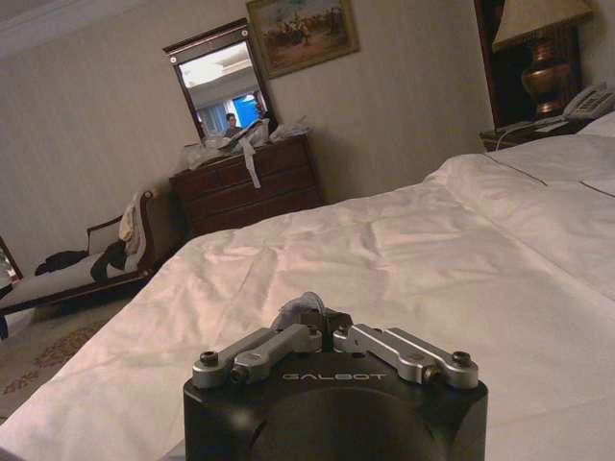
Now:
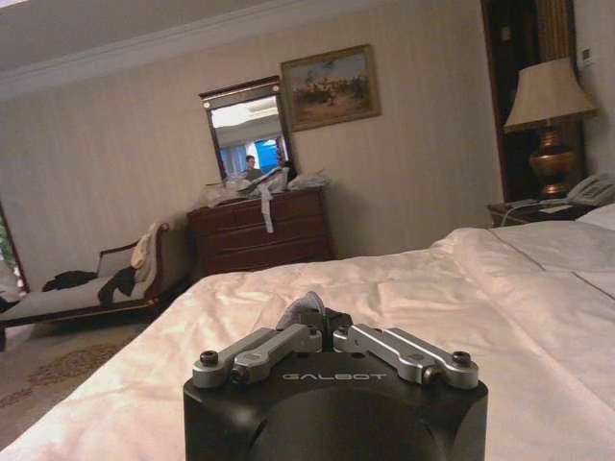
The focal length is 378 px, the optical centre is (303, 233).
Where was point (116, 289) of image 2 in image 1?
[108, 264]
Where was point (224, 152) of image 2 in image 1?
[202, 112]
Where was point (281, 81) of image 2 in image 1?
[249, 24]
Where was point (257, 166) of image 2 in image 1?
[238, 124]
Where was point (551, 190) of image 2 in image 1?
[545, 109]
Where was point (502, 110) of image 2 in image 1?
[488, 27]
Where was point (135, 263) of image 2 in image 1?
[123, 236]
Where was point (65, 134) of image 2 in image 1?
[27, 109]
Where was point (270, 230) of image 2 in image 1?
[257, 186]
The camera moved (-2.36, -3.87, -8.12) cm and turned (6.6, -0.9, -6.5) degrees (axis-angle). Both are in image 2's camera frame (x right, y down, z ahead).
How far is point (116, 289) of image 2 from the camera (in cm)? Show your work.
Match in image 1: (108, 264)
Lens distortion: small
Without the rotation = (108, 264) rotated by (-6.6, 0.9, 6.5) degrees = (108, 286)
Shift in x = 108 − 116 = -8 px, too small to triangulate
Depth by eye ≈ 314.0 cm
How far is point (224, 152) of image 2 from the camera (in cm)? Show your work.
Match in image 1: (202, 112)
Lens distortion: small
Without the rotation = (202, 112) rotated by (-6.6, 0.9, 6.5) degrees = (223, 149)
Shift in y = 149 − 152 = -3 px, too small to triangulate
Depth by eye ≈ 355.2 cm
